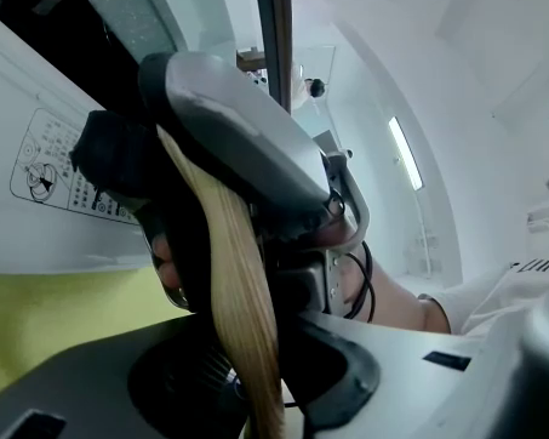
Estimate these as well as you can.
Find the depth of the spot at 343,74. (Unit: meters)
3.07
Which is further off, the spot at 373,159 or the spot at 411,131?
spot at 373,159
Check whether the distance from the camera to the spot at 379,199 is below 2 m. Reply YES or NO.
NO
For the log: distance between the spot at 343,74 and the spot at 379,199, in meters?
2.62
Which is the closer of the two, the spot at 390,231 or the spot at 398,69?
spot at 398,69
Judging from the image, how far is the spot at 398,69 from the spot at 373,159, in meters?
2.09
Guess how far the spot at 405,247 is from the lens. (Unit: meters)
3.03
